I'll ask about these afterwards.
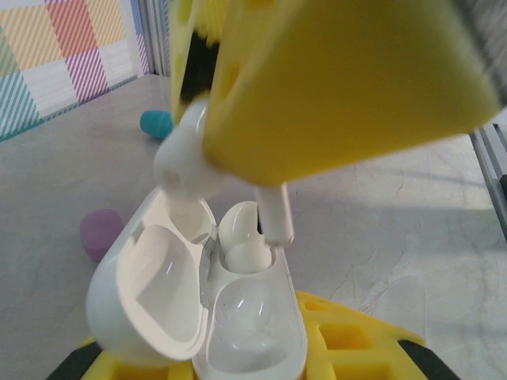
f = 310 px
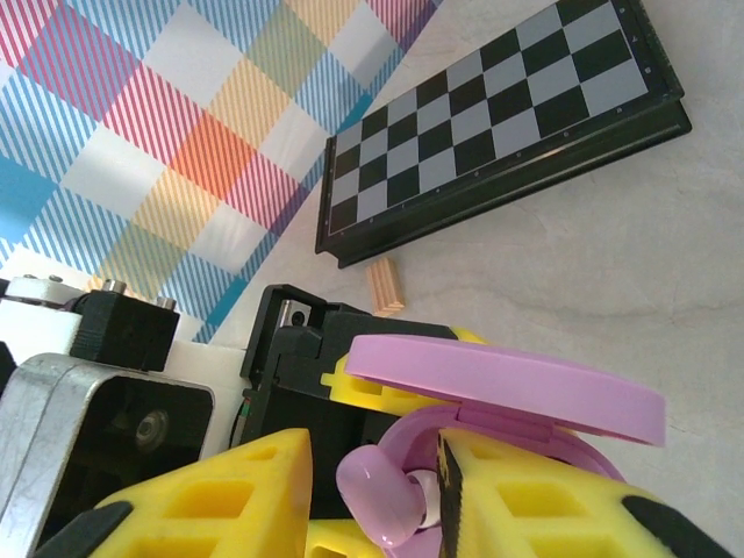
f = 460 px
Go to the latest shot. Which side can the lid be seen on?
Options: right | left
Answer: right
